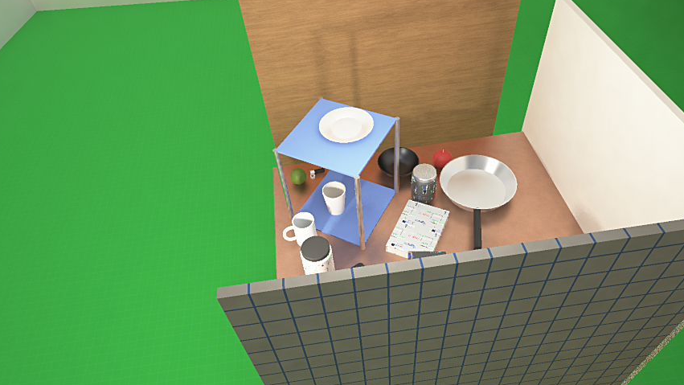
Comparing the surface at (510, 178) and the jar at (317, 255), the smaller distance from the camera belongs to the jar at (317, 255).
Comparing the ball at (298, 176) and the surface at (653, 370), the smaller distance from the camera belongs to the ball at (298, 176).
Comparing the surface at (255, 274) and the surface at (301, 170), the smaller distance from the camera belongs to the surface at (301, 170).
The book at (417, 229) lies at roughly 1.42 m from the camera.
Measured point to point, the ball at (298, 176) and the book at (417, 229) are 0.44 m apart.
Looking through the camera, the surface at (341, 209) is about 1.50 m away.
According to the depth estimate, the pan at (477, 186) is 1.55 m from the camera.
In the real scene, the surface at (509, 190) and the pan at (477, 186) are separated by 0.10 m, point to point.
